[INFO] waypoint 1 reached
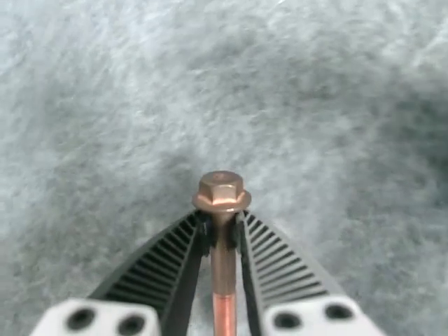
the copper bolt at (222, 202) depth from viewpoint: 11.3 centimetres.
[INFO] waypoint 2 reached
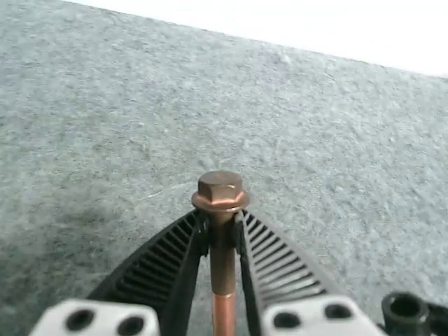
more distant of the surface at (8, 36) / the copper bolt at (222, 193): The surface at (8, 36).
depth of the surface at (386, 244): 24.5 centimetres.
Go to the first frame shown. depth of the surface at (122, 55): 17.3 centimetres.
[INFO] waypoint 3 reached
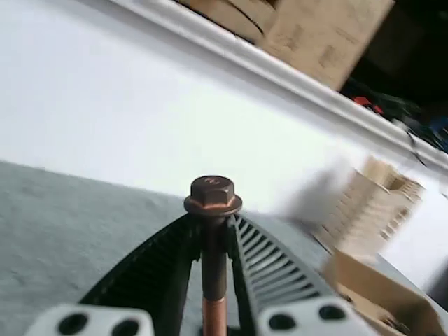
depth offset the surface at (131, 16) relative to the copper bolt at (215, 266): 26.7 centimetres.
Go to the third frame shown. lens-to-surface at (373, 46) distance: 99.4 centimetres.
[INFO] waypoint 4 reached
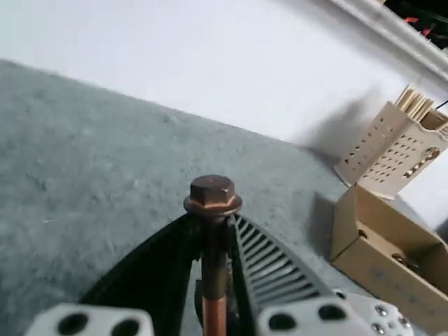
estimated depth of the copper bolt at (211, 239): 11.9 centimetres.
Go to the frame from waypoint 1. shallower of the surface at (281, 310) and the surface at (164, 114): The surface at (281, 310).
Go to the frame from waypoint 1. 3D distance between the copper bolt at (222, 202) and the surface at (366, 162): 7.5 centimetres.
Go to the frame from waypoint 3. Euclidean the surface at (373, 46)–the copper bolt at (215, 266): 107.7 centimetres.
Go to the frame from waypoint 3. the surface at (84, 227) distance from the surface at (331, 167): 47.5 centimetres.
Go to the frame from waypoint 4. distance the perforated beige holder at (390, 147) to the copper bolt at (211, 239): 49.6 centimetres.
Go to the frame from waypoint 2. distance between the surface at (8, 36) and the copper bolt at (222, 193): 28.6 centimetres.
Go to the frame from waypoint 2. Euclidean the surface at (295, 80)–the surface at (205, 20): 12.9 centimetres.
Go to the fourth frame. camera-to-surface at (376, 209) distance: 48.5 centimetres.
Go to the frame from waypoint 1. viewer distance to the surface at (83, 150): 16.7 centimetres.
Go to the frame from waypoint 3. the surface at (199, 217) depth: 11.6 centimetres.
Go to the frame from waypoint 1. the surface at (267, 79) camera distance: 15.8 centimetres.
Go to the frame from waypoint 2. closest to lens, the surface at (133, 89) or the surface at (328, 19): The surface at (133, 89).
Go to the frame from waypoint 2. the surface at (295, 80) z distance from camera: 38.2 centimetres.
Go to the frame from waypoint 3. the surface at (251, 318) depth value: 7.7 centimetres.
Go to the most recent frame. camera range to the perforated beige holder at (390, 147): 52.4 centimetres.
